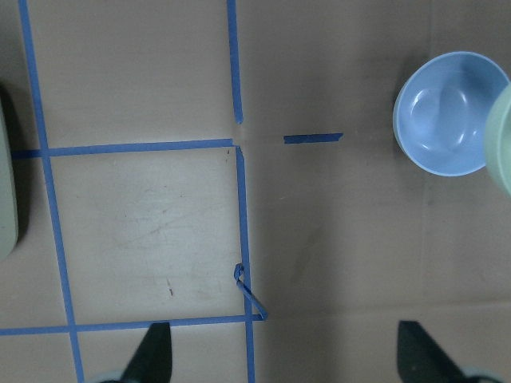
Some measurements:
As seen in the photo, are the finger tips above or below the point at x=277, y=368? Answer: above
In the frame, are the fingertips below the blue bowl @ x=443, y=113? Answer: yes
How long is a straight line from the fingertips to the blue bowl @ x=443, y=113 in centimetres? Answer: ~39.4 cm
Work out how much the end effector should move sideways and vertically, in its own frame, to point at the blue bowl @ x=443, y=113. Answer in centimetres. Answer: right 21.6 cm; up 12.3 cm
